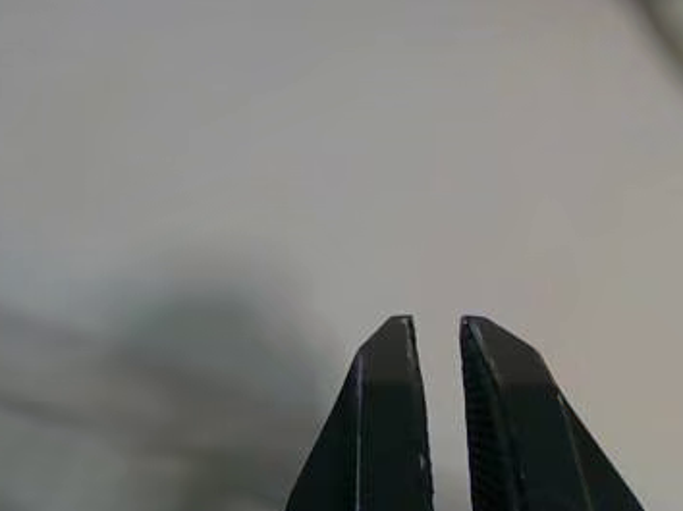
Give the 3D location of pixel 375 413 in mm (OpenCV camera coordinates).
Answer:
(4, 17, 84)

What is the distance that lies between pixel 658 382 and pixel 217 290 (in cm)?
16.4

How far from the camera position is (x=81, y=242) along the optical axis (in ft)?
1.068

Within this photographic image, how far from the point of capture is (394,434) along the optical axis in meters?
0.081

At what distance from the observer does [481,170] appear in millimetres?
302

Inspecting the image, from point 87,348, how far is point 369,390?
0.275 m

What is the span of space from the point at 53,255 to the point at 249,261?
8.9cm

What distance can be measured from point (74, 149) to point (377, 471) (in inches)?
11.67

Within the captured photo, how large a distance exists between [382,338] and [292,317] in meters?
0.196

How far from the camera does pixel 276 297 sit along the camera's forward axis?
0.297 m

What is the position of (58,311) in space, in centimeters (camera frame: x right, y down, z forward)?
(-11.9, 2.3, 33.5)

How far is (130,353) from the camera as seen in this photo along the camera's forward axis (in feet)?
1.067

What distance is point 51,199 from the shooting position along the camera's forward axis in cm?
33.4

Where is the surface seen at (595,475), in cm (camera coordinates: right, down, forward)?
(2.6, 2.2, 7.7)

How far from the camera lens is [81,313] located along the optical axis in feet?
1.081

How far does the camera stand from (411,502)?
0.240 feet

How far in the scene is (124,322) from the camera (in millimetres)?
321
